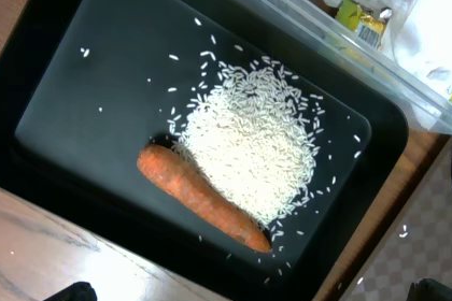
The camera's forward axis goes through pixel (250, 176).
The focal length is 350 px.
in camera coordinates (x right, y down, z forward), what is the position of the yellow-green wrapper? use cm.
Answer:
(8.0, -11.2, 25.1)
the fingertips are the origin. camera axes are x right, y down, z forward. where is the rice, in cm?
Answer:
(-0.1, -6.4, 18.6)
